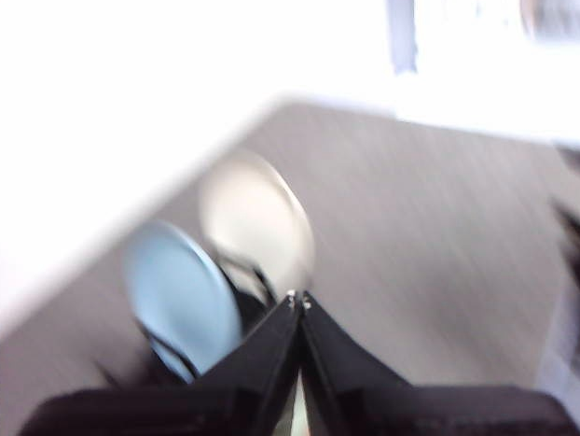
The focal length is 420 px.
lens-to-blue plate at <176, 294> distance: 590 millimetres
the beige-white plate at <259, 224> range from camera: 662 millimetres
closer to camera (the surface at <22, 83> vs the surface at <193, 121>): the surface at <22, 83>
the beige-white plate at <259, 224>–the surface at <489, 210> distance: 385 millimetres
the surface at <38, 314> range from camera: 750 millimetres
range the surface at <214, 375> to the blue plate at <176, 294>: 532 millimetres
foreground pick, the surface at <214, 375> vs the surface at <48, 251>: the surface at <214, 375>
